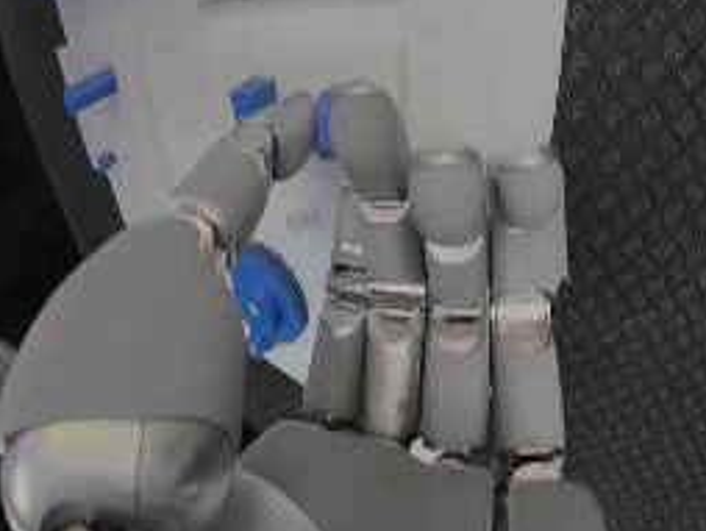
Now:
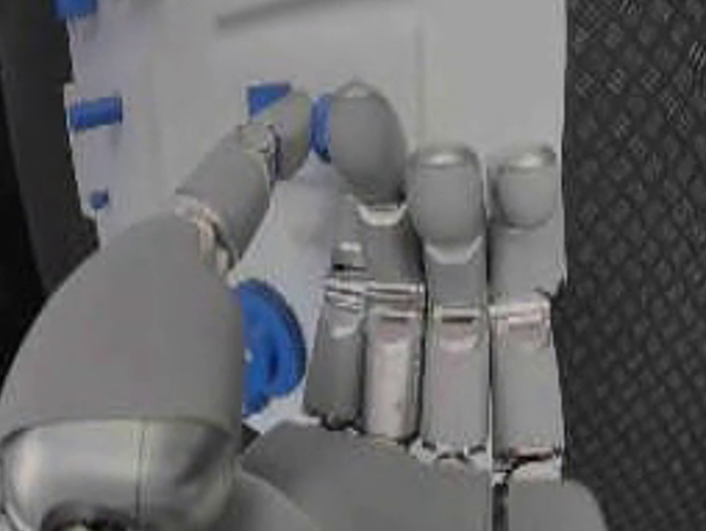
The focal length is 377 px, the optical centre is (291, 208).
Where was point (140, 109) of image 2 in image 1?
[134, 82]
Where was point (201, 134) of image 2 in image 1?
[195, 110]
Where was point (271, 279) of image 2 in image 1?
[273, 244]
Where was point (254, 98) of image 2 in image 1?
[238, 105]
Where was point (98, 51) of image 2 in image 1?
[86, 20]
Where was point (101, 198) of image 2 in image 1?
[109, 159]
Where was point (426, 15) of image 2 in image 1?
[412, 20]
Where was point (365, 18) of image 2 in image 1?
[348, 15]
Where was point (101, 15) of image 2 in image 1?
out of view
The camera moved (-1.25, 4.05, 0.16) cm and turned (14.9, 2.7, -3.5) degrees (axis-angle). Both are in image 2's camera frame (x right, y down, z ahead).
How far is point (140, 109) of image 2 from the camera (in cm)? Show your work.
Same point in image 1: (134, 82)
Lens distortion: too large to triangulate
Depth ≈ 23.3 cm
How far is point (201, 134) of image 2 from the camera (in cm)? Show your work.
Same point in image 1: (195, 110)
Lens distortion: too large to triangulate
Depth ≈ 21.2 cm
